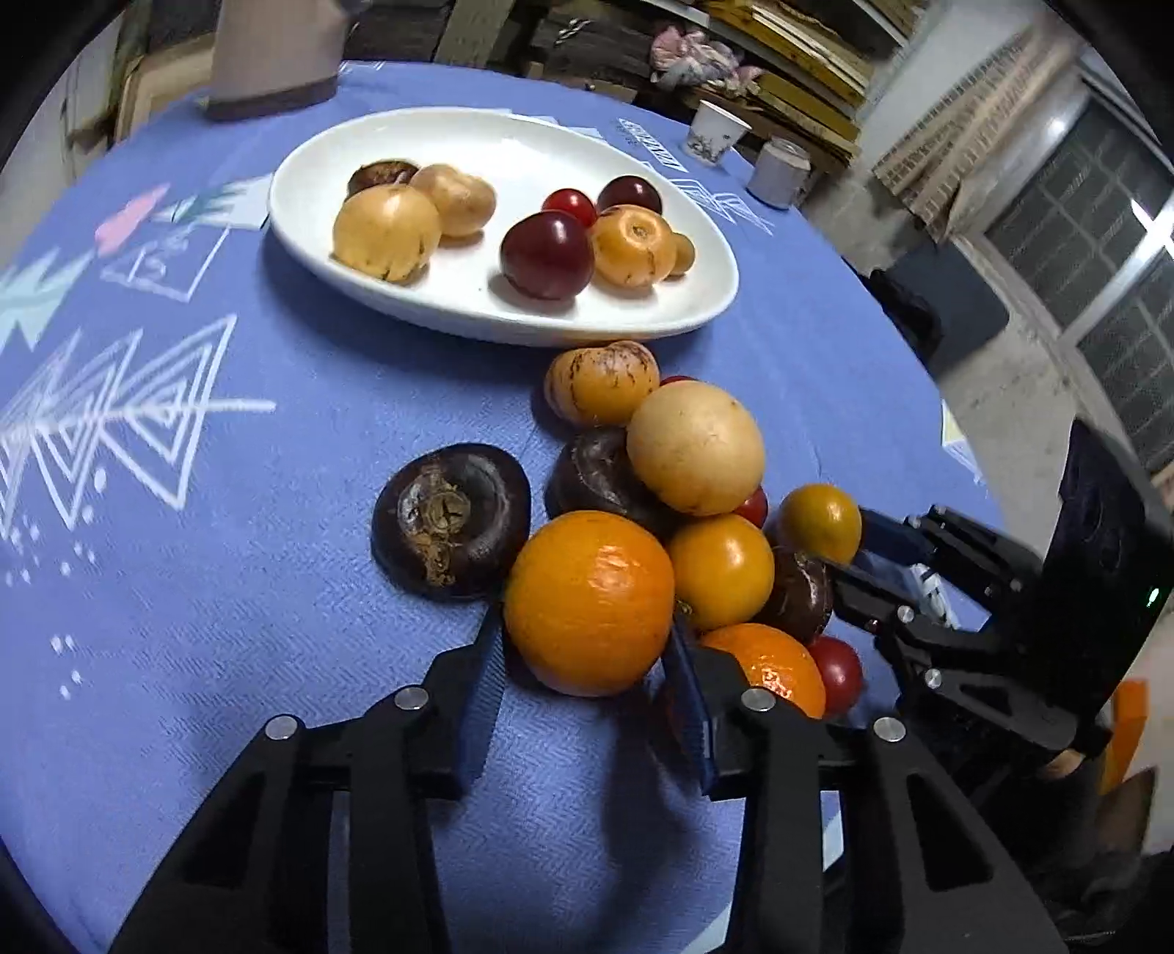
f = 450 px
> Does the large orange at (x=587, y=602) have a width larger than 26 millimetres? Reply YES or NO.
YES
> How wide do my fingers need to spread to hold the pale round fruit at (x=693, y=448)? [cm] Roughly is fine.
4 centimetres
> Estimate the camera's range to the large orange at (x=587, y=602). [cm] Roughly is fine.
10 centimetres
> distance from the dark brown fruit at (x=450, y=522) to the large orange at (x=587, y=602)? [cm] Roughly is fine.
4 centimetres
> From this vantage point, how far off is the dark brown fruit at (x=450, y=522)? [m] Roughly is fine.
0.12 metres
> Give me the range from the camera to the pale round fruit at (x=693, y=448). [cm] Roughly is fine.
12 centimetres
